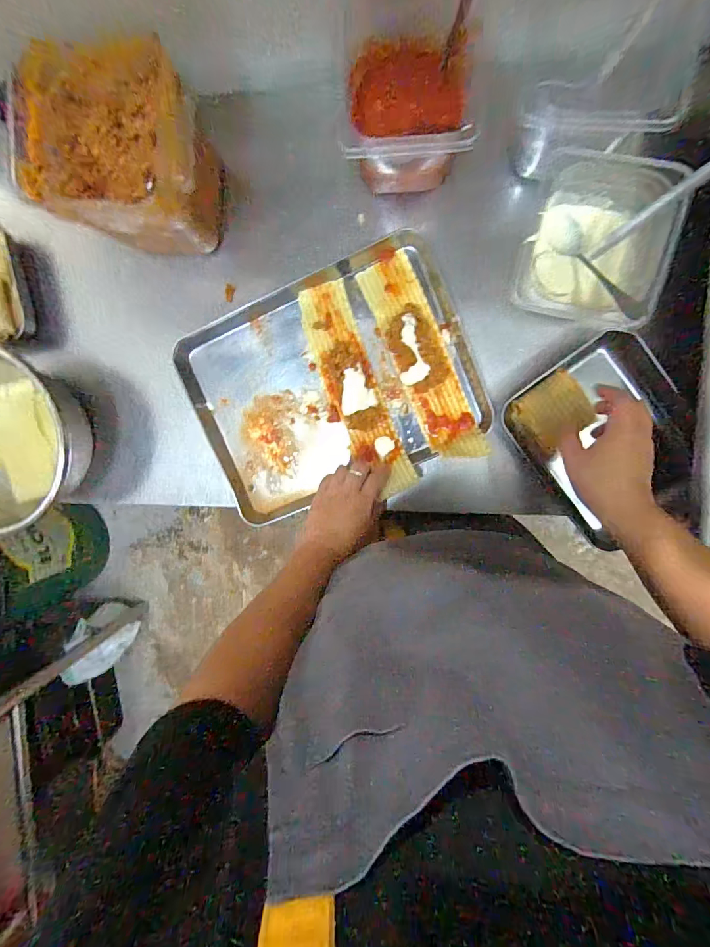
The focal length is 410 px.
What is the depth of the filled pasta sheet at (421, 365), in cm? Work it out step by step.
Edges: (378, 259), (464, 458)
Actual span: about 30.8 cm
Span in pixels = sqrt((464 - 378)^2 + (458 - 259)^2) = 217 px
Distance from the camera = focal length * actual span / span in pixels = 410 * 30.8 / 217 = 58.2 cm
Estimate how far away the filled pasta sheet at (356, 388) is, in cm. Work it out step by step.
Edges: (313, 286), (394, 495)
Actual span: about 32.5 cm
Span in pixels = sqrt((394 - 313)^2 + (495 - 286)^2) = 224 px
Distance from the camera = focal length * actual span / span in pixels = 410 * 32.5 / 224 = 59.5 cm
